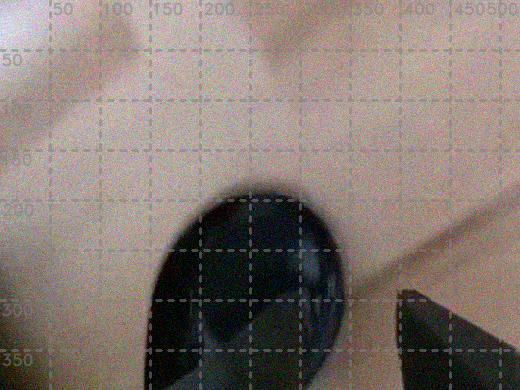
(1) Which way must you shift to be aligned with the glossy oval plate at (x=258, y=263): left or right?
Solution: left
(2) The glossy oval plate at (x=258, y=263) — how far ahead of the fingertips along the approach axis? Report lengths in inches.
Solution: 1.0 in
